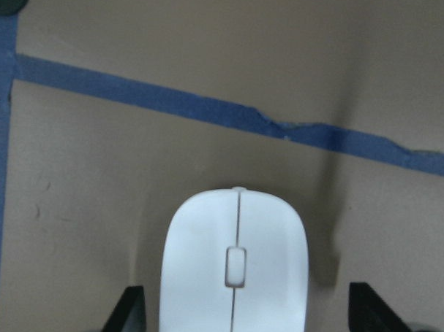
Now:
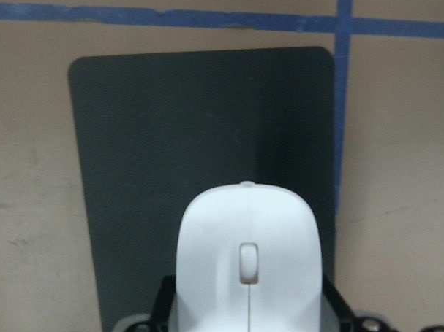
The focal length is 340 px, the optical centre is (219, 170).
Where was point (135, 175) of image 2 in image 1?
out of view
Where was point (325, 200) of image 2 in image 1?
out of view
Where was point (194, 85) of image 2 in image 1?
out of view
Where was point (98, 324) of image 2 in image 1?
out of view
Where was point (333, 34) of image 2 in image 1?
out of view
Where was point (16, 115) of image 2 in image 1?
out of view
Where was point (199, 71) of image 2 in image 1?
out of view
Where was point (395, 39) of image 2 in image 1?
out of view
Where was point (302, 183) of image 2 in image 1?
out of view
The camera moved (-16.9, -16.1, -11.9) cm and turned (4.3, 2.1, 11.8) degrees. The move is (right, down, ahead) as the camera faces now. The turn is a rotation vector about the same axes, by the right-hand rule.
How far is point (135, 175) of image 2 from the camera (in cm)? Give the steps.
Same point in image 1: out of view, so can't triangulate
Depth by eye ≈ 22.0 cm
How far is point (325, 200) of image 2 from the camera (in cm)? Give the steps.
Same point in image 1: out of view, so can't triangulate
Depth by eye ≈ 22.9 cm
